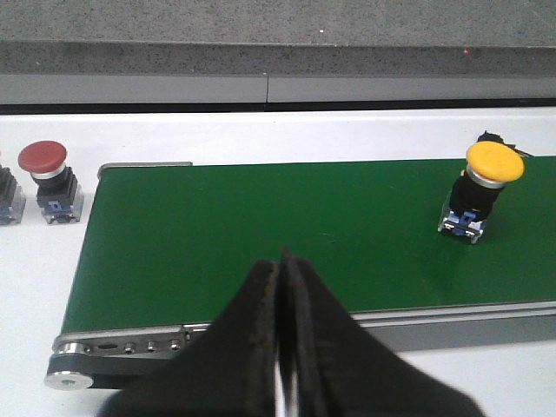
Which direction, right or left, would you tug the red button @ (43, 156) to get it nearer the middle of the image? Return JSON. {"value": "right"}
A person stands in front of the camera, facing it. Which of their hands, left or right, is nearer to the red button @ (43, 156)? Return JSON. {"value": "right"}
